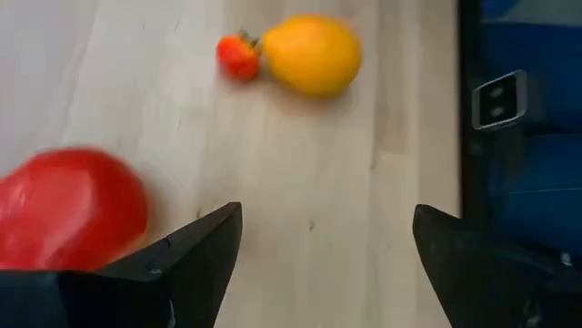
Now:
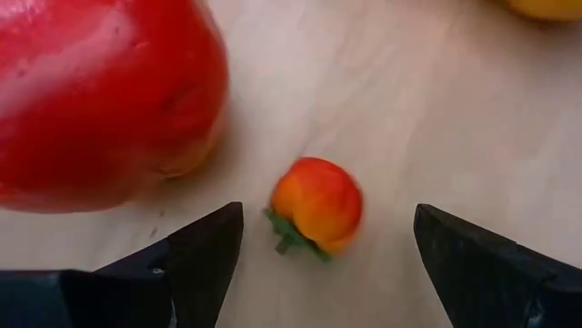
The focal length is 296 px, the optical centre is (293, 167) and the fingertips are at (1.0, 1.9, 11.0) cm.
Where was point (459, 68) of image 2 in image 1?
[278, 131]
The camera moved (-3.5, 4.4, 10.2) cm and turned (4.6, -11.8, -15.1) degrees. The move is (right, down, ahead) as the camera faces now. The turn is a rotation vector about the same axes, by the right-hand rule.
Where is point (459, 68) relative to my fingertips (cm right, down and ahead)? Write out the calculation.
In image 1: (278, 131)
Lens distortion: small
With the camera's turn undone = (278, 131) rotated by (-4.6, 11.8, 15.1) degrees = (345, 160)
Shift in x = 345 - 459 = -114 px
Pixels from centre = 345 - 293 = 52 px
Depth = (focal length * move right - pixels from centre * move ahead) / shift = (296 * (-3.5) - 52 * 10.2) / (-114) = (-1036 - 530.4) / (-114) = -1566.4 / (-114) = 13.7 cm
Right of the camera = (x - centre x) * depth / focal length = (459 - 293) * 13.7 / 296 = 7.7 cm
Down from the camera = (y - centre y) * depth / focal length = (68 - 167) * 13.7 / 296 = -4.6 cm
From the fingertips = (right, down, depth) - fingertips = (7.7, -4.6, 13.7) - (1.0, 1.9, 11.0) = (6.7, -6.5, 2.7) cm
Between the fingers? no
